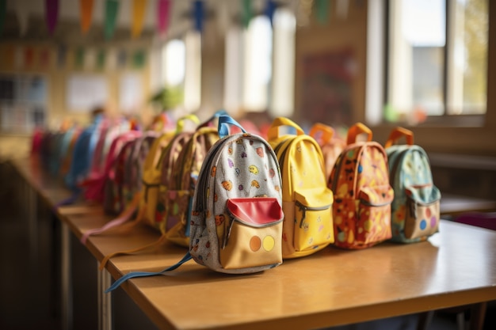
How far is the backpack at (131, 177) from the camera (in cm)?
207.4
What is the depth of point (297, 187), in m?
1.453
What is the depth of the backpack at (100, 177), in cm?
235.9
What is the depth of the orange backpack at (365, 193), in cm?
158.2
